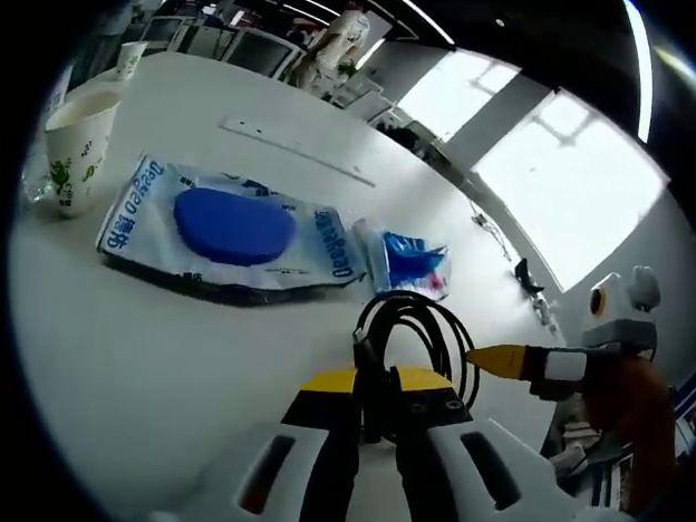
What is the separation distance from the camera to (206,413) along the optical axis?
0.091 m

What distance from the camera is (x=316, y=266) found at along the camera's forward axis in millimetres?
194

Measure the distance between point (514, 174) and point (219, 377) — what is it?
2.729m

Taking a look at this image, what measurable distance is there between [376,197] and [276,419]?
1.163ft

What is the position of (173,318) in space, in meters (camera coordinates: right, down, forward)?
(-0.107, 0.033, 0.112)

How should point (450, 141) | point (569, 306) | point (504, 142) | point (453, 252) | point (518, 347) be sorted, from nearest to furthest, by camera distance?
point (518, 347)
point (453, 252)
point (569, 306)
point (504, 142)
point (450, 141)

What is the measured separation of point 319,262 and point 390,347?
0.098 m

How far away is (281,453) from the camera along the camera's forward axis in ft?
0.159

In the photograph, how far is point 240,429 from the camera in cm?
9.5

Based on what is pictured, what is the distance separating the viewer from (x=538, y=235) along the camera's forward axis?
1.659 meters

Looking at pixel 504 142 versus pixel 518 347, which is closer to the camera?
pixel 518 347

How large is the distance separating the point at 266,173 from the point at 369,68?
6.009 metres

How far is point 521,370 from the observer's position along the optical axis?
120mm

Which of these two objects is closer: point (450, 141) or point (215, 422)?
point (215, 422)

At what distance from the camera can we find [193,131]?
0.224 metres

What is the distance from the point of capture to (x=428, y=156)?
2.502 meters

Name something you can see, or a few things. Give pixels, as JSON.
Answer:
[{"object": "tool-pinched black cable", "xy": [418, 327]}]

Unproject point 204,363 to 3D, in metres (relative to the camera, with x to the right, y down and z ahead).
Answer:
(-0.084, 0.057, 0.109)
